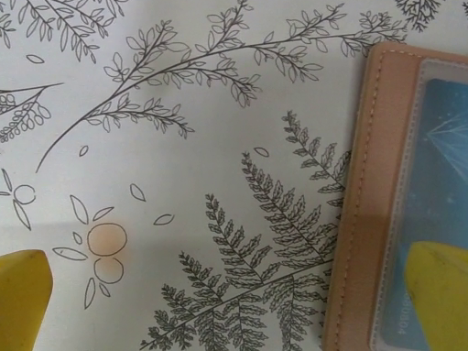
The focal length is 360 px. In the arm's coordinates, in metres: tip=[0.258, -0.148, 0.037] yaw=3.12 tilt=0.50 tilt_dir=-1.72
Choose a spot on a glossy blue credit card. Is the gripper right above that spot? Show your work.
Glossy blue credit card: at (464, 142)
Going straight down, the gripper lands at: (221, 241)
Error right in the picture ≈ 0.077 m
Error up in the picture ≈ 0.031 m
Picture right, in the arm's axes = (cos(yaw), sin(yaw)) = (cos(3.12), sin(3.12)) = (-1.000, 0.022)
Picture up, in the arm's axes = (-sin(yaw), cos(yaw)) = (-0.022, -1.000)
Move = error right * picture right + error up * picture up = 0.077 * (-1.000, 0.022) + 0.031 * (-0.022, -1.000) = (-0.078, -0.029) m
Goal = tip + move = (0.258, -0.148) + (-0.078, -0.029) = (0.180, -0.177) m
Length of the move = sqrt((-0.078)^2 + (-0.029)^2) = 0.083 m
Lined up (within 0.02 m)? 0.083 >= 0.02, so no
